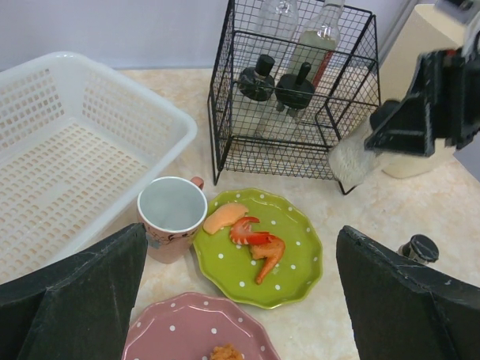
Suppose the bottle at (319, 37) stays put and the mug is blown toward it. Would the mug drift to the right in the photo? Return JSON.
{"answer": "yes"}

To guide a person at the camera from the mug to the bottle at (319, 37), do I say go right or left? Return JSON.
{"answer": "right"}

Suppose the image is rotated 180 degrees. Which of the bottle at (319, 37) or the mug would end up nearer the top edge? Return JSON.
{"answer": "the mug"}

